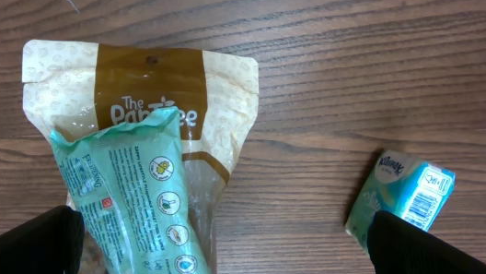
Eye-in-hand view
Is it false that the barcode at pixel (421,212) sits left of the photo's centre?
Yes
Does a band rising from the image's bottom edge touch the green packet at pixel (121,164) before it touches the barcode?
No
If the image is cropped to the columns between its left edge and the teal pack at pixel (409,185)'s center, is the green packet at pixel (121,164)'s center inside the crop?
Yes
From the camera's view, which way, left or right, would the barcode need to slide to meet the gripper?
Left
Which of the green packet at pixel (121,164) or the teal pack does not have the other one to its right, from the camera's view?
The teal pack
